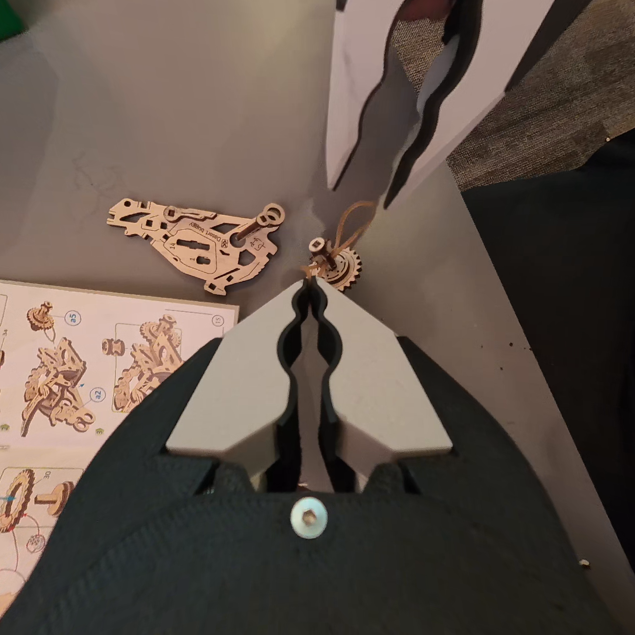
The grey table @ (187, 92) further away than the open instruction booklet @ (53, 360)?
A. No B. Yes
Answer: B
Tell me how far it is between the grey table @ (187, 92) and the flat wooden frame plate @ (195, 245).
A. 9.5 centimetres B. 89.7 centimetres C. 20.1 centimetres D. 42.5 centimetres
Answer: A
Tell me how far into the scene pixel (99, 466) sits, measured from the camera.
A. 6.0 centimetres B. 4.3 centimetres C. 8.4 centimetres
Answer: A
